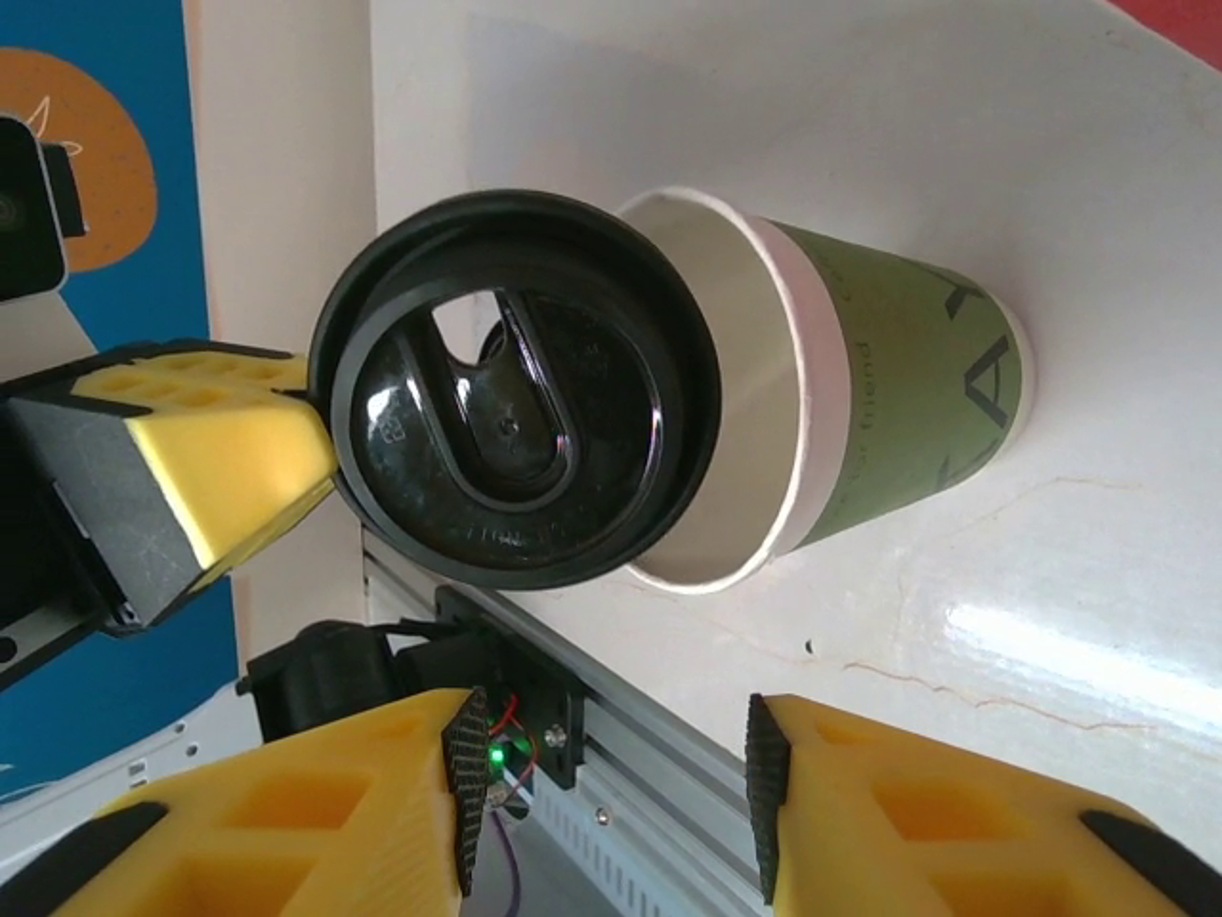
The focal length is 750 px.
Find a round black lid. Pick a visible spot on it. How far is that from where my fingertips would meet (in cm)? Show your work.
Where the fingertips would meet: at (618, 727), depth ≈ 9.4 cm
Round black lid: at (531, 467), depth ≈ 15.3 cm
Ahead = object depth - fingertip depth = 15.3 - 9.4 = 5.9 cm
Right of the fingertips ≈ -1.7 cm
Down from the fingertips ≈ -3.2 cm
Straight-line distance = √(ahead² + right² + down²) = √(5.9² + (-1.7)² + (-3.2)²) = 6.9 cm
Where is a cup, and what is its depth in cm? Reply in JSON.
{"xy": [875, 371], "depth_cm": 14.7}
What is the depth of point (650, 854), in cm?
38.4
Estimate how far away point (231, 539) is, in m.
0.159
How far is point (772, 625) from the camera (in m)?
0.296
